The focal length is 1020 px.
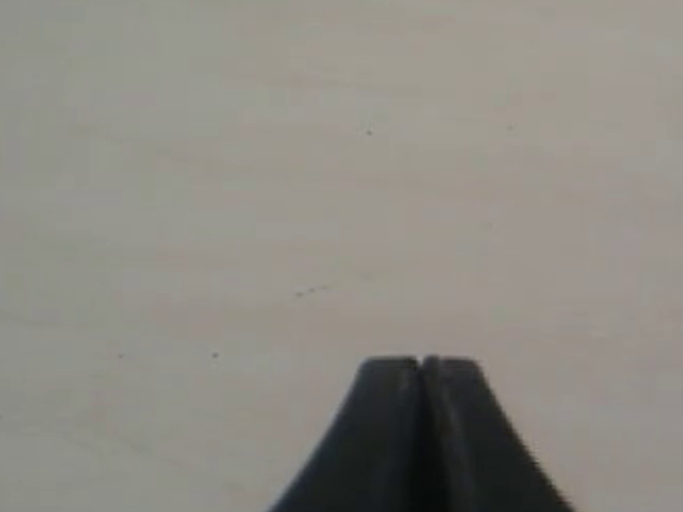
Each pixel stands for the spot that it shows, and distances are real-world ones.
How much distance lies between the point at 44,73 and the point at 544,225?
233mm

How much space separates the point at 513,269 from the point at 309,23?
0.651 feet

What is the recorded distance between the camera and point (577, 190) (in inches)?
17.34

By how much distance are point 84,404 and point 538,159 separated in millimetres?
225

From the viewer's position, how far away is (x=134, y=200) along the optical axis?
408 mm

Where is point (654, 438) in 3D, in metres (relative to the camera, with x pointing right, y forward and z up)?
(0.104, 0.341, -0.060)

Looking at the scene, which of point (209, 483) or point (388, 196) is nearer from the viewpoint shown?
point (209, 483)

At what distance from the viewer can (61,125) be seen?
1.446 ft

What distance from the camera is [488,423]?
0.100 metres

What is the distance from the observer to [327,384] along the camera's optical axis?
0.348 metres

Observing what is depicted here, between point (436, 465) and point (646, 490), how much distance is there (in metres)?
0.252

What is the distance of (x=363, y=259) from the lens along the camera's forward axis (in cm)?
39.4

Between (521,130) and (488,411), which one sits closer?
(488,411)

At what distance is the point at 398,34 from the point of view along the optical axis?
528 millimetres

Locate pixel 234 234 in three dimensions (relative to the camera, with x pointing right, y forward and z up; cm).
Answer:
(-4.1, 39.9, 0.9)

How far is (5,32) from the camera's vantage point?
0.491m

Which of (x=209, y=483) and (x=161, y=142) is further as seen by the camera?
(x=161, y=142)

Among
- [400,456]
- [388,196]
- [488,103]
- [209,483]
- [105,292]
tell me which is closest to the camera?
[400,456]

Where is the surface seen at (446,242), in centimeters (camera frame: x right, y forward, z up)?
(4.2, 40.5, 0.5)

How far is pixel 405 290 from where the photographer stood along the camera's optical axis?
0.384m

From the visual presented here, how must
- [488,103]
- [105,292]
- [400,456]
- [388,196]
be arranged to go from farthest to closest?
[488,103] → [388,196] → [105,292] → [400,456]

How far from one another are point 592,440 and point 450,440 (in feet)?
0.841

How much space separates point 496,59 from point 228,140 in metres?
0.157
